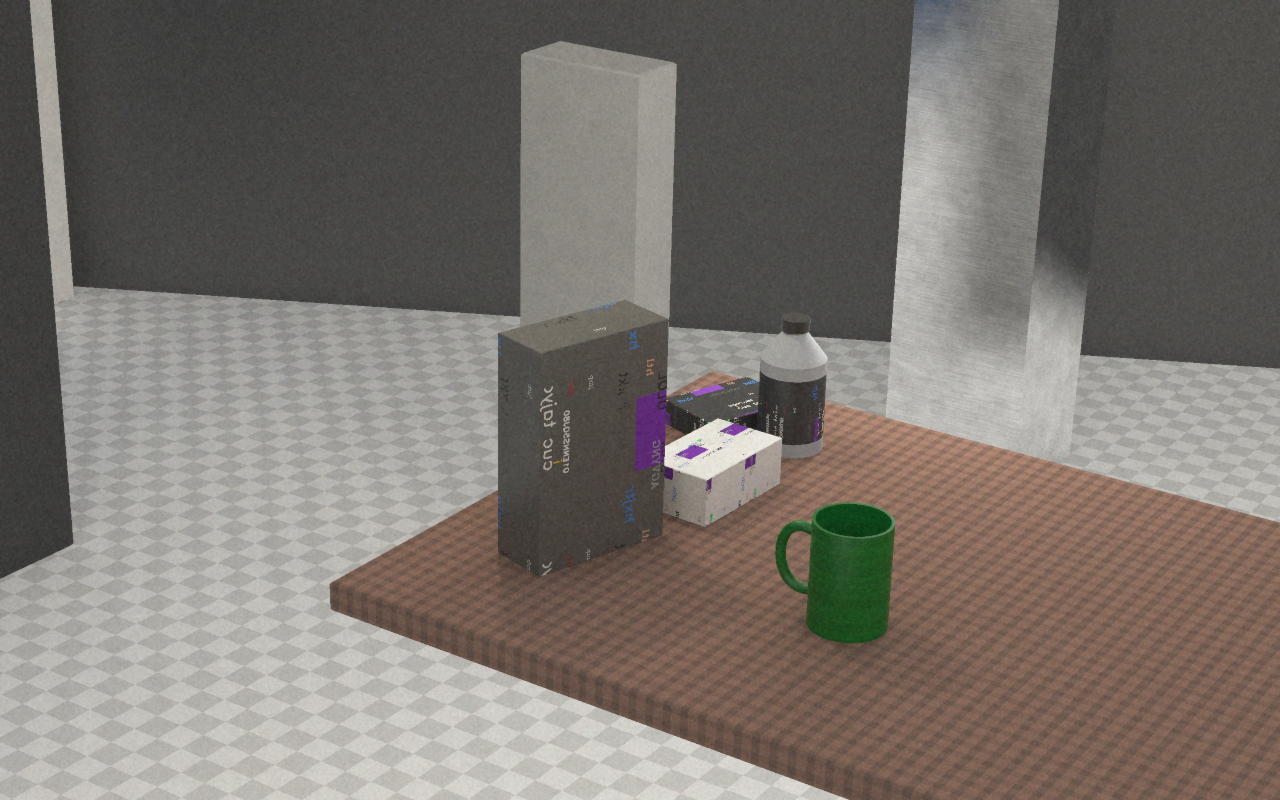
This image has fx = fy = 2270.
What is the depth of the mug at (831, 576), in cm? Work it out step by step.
Physical span ≈ 12.3 cm
Opposite edges: (827, 639), (837, 503)
Span in the image = √((837 − 827)² + (639 − 503)²) = 136 px
Distance = focal length × physical span / span in the image = 2270 × 12.3 / 136 = 205.3 cm
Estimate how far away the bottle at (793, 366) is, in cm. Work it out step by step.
Physical span ≈ 15.3 cm
Opposite edges: (789, 457), (796, 313)
Span in the image = √((796 − 789)² + (457 − 313)²) = 144 px
Distance = focal length × physical span / span in the image = 2270 × 15.3 / 144 = 241.2 cm
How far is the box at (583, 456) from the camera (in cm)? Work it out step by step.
Physical span ≈ 23.6 cm
Opposite edges: (583, 311), (583, 561)
Span in the image = 561 − 311 = 250 px
Distance = focal length × physical span / span in the image = 2270 × 23.6 / 250 = 214.3 cm
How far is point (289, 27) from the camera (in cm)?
507.5
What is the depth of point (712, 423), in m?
2.329
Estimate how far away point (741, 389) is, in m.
2.477
